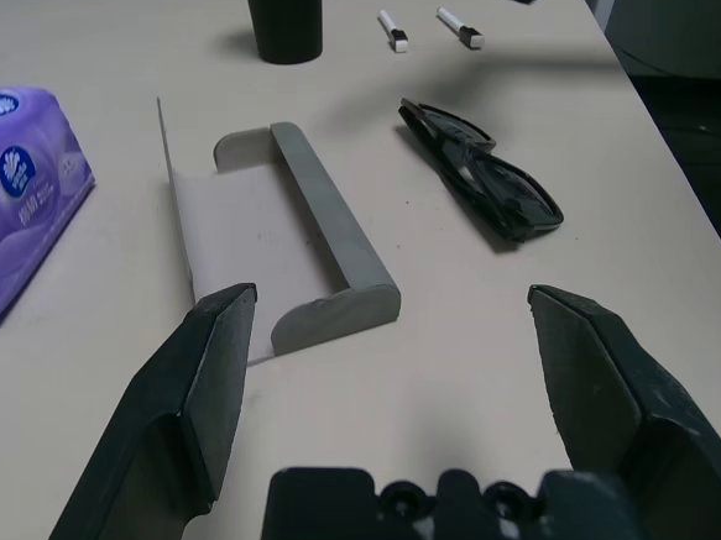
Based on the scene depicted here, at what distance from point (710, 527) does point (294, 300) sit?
7.04 inches

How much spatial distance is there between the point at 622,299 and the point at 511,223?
0.202ft

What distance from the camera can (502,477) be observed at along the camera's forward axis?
16.2 cm

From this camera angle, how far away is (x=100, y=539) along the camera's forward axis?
0.06m

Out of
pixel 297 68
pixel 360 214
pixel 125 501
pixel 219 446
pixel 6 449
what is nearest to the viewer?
pixel 125 501

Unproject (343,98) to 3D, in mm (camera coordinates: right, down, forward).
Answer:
(-13, -136, 382)

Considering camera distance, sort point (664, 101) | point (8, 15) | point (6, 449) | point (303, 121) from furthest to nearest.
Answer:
point (664, 101) > point (8, 15) > point (303, 121) > point (6, 449)

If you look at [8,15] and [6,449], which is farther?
[8,15]

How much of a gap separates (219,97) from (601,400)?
381 millimetres

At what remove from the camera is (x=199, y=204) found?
283 mm

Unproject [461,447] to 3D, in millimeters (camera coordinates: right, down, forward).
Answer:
(36, 63, 171)

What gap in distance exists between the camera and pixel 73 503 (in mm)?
65

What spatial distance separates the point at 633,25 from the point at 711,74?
1.311 feet

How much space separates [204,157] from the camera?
0.32 meters

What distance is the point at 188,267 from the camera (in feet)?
0.74

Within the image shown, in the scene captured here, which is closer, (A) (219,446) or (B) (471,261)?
(A) (219,446)

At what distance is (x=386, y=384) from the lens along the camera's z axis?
191mm

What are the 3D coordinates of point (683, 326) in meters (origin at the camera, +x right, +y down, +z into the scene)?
(0.138, 0.024, 0.206)

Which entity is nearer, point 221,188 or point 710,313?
point 710,313

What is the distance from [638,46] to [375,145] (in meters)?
1.98

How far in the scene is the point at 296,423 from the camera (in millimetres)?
181

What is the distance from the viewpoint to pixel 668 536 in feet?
0.24
